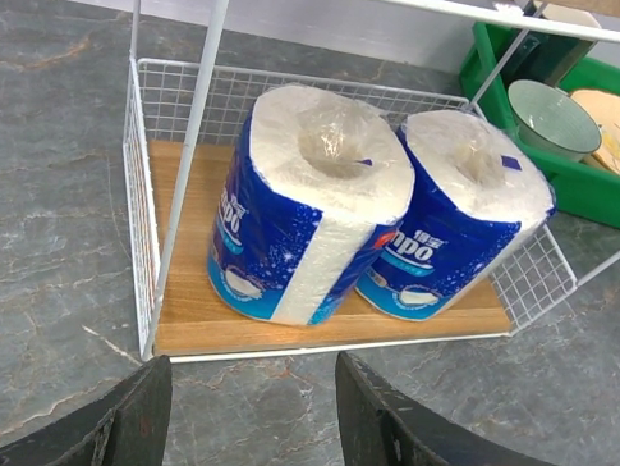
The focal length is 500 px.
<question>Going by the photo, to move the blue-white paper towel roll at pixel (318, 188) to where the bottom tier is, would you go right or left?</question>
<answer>left</answer>
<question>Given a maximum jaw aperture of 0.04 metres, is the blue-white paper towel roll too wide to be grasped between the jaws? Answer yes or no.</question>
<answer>yes</answer>
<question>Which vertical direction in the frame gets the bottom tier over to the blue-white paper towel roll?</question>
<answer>up</answer>
